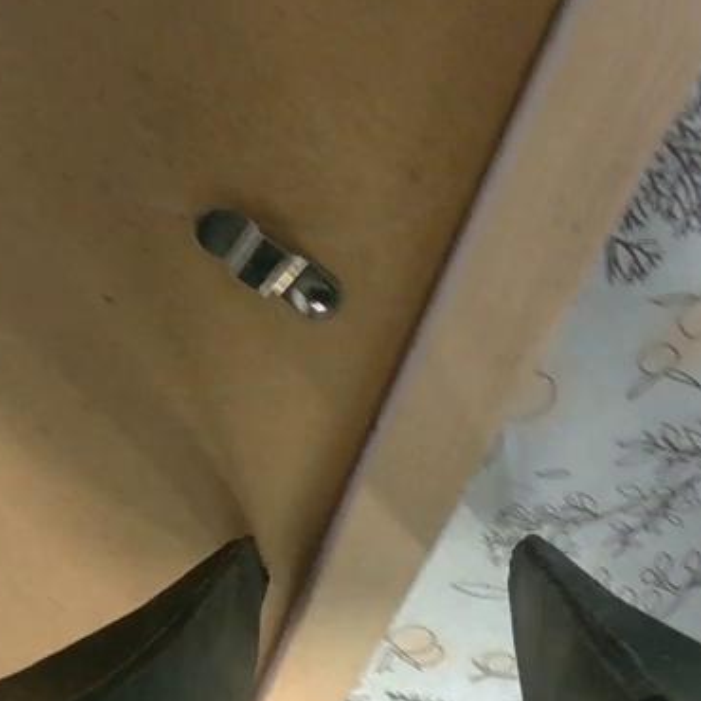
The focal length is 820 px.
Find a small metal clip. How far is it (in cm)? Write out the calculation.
Location: (266, 266)
Endpoints: (200, 220), (336, 310)
Size in the image = sqrt((336 - 200)^2 + (310 - 220)^2) = 163 px
Real size: about 2.2 cm
Depth = focal length * real size / size in the image = 820 * 2.2 / 163 = 11.1 cm
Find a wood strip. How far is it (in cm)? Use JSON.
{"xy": [629, 46], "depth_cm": 9.8}
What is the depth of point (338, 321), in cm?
12.1
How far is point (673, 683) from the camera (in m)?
0.080
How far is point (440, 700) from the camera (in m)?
0.190
